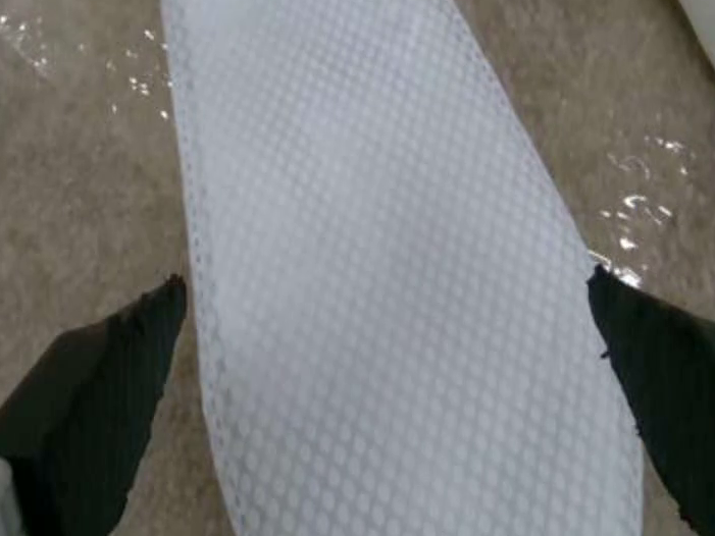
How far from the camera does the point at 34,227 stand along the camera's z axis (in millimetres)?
163

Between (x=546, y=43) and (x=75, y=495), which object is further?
(x=546, y=43)

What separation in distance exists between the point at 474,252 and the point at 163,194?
101 mm

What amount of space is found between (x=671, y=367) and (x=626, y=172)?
0.256ft

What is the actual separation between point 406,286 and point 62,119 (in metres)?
0.128

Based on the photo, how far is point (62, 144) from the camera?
0.171 metres

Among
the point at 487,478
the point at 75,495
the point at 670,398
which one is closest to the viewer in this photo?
the point at 75,495

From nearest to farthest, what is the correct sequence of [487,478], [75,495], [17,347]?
[75,495] < [487,478] < [17,347]

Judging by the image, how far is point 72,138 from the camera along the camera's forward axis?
17.1 cm

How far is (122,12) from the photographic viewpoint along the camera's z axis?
0.183m

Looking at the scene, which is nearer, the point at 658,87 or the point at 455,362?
the point at 455,362

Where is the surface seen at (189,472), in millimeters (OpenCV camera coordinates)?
(-49, 45, 142)

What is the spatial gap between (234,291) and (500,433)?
3.08 inches

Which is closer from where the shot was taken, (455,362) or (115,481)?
(115,481)

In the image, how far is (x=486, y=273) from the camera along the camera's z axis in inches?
5.60

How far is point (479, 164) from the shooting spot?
0.501 ft

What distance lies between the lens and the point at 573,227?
148 mm

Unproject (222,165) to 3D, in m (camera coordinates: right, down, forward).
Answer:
(-0.041, -0.023, 0.152)

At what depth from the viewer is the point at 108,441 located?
83 mm

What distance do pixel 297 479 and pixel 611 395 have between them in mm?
85

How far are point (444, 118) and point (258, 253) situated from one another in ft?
0.214

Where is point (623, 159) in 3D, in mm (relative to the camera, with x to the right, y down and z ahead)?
(86, -26, 162)

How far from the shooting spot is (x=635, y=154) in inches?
6.40
